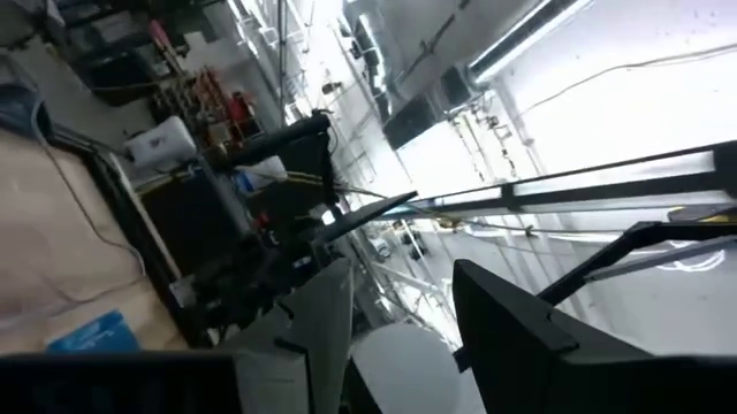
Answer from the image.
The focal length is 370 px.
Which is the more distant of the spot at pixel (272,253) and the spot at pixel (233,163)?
spot at pixel (233,163)
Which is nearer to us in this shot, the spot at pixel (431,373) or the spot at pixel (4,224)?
spot at pixel (4,224)
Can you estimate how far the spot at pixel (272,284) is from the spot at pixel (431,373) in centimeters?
30.7
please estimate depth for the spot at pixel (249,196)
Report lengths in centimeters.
143.1
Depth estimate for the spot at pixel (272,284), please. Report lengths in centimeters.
54.2
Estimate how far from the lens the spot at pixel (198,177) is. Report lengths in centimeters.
107.4
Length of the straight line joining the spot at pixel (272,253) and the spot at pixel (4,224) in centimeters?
30.1
